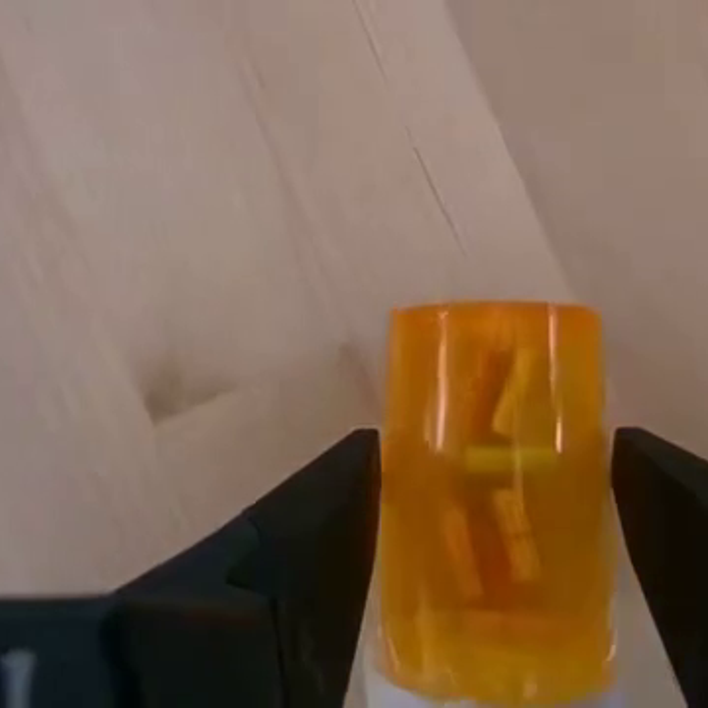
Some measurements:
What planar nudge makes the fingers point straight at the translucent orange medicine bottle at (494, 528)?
Move 0.2 centimeters to the left and 0.3 centimeters down to align with the translucent orange medicine bottle at (494, 528).
